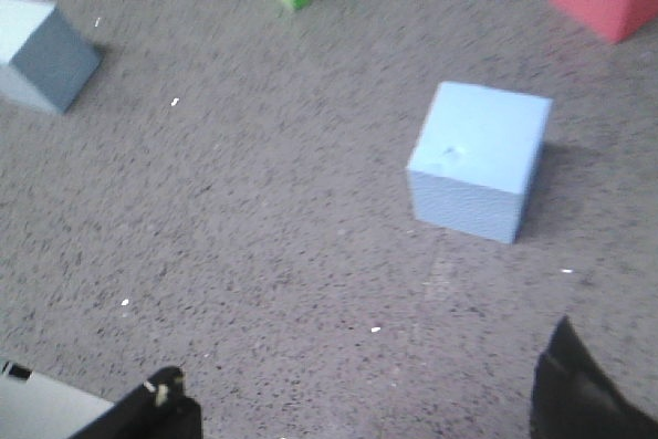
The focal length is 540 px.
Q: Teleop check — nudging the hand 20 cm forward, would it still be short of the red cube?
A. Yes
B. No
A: A
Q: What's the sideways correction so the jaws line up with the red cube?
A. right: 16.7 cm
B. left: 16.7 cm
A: A
